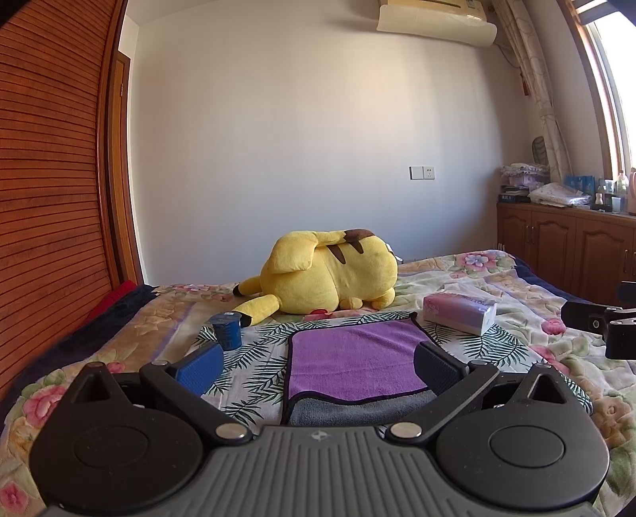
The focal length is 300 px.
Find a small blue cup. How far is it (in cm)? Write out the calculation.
Position in the image: (227, 335)
Opposite edges: (224, 312), (228, 351)
Span in the image = sqrt((228 - 224)**2 + (351 - 312)**2) = 39 px
True span ~ 7.8 cm
Depth = focal length * true span / span in the image = 300 * 7.8 / 39 = 60.0 cm
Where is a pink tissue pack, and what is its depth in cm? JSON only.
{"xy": [459, 312], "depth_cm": 55.4}
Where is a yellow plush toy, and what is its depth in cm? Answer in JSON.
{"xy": [330, 275], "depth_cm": 77.3}
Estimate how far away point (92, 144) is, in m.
0.645
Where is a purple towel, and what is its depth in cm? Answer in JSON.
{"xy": [354, 358], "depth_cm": 50.1}
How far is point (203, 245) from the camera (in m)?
1.735
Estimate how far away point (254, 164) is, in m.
1.624
